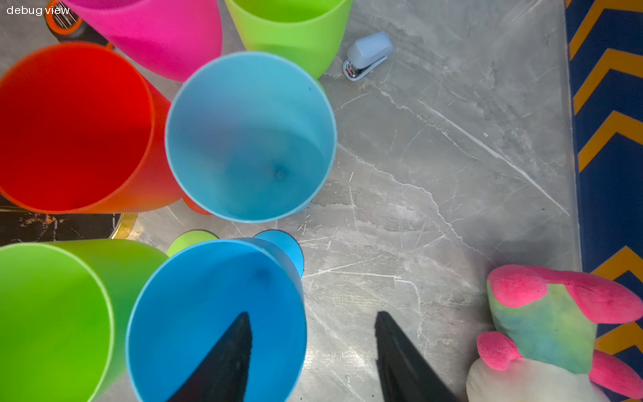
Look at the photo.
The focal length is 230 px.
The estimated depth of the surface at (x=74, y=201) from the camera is 131mm.
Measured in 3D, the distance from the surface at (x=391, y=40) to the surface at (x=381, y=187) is 183mm.
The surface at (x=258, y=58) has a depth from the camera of 118mm.
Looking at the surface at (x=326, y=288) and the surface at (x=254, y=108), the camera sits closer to the surface at (x=254, y=108).
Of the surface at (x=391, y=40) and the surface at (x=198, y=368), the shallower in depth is the surface at (x=198, y=368).
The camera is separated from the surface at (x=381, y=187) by 281mm.
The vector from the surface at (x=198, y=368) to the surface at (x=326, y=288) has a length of 217mm.
